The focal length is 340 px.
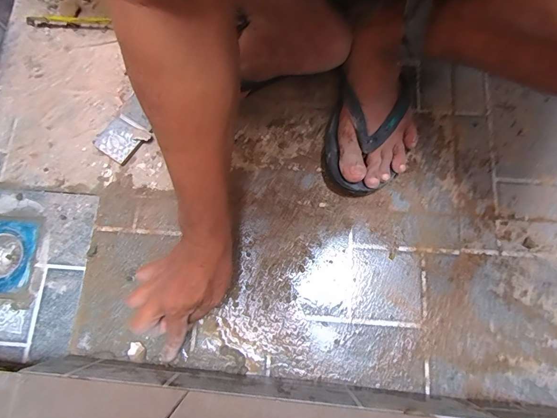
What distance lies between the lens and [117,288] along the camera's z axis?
458mm

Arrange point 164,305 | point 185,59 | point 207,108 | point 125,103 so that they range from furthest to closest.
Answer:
point 125,103
point 164,305
point 207,108
point 185,59

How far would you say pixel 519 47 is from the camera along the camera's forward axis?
290 millimetres

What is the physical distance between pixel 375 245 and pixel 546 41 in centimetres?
28.2

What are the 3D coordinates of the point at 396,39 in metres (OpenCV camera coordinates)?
(0.144, -0.207, 0.415)

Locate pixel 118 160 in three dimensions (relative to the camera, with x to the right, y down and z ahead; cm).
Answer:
(-23.0, -7.1, 48.7)

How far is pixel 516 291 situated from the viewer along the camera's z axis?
45.9 centimetres

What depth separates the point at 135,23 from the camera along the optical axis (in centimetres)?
25.6

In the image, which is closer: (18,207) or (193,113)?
(193,113)

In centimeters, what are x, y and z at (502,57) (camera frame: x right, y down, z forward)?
(20.4, -13.9, 31.2)

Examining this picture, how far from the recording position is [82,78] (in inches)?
20.38

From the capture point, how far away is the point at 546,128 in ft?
1.652

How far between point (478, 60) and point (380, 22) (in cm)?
13.6

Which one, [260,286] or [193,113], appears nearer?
[193,113]

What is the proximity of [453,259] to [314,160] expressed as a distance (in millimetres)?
232

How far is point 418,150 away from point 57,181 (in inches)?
20.61

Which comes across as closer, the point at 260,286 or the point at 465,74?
the point at 260,286

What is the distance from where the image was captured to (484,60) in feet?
1.089

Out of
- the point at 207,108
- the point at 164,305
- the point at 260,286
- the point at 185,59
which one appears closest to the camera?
the point at 185,59

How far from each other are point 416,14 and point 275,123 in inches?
9.02

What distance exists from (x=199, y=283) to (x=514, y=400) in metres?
0.409

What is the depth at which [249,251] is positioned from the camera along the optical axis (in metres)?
0.466

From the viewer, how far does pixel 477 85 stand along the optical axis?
1.703 ft
